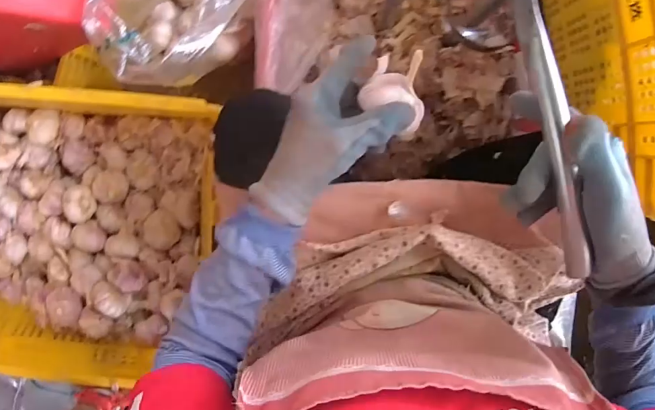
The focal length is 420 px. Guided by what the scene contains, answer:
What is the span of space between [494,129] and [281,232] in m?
0.439

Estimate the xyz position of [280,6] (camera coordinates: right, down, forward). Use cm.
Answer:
(-6.8, -28.6, 55.1)

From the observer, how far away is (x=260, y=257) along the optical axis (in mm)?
346

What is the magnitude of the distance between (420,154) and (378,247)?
1.020ft

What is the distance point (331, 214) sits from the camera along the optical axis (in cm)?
46.2

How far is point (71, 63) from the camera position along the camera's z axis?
0.584m

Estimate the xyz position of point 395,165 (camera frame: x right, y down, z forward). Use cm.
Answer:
(11.6, -6.6, 70.0)

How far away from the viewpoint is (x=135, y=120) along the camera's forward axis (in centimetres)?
58.0

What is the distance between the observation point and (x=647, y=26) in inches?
12.67

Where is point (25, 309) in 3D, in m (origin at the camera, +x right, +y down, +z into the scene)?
(-0.503, 0.205, 0.553)

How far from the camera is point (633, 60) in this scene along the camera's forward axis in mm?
359

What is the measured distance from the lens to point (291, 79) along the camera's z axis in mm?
618

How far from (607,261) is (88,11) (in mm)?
561

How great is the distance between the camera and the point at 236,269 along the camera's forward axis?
0.354 meters

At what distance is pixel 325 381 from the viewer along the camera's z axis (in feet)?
0.864
